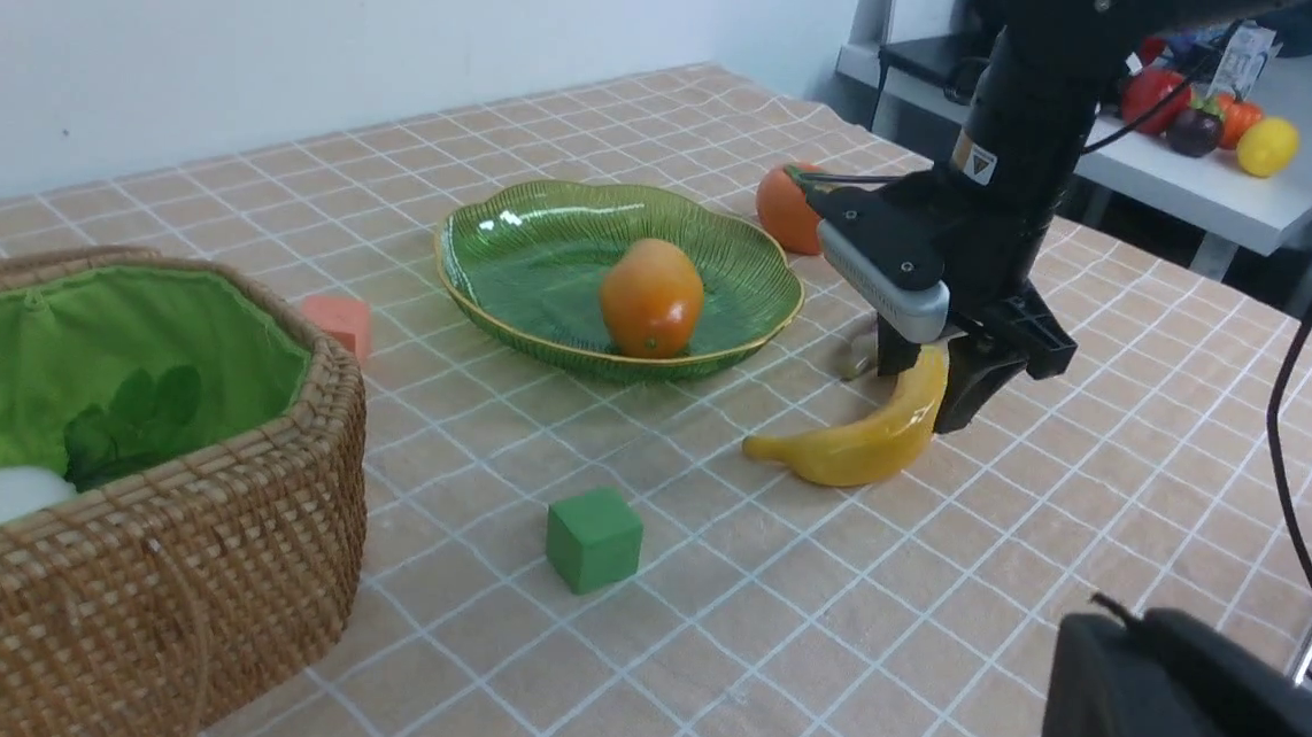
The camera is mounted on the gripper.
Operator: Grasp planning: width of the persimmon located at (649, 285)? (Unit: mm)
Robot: 68
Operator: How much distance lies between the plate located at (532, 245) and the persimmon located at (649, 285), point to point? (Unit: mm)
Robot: 161
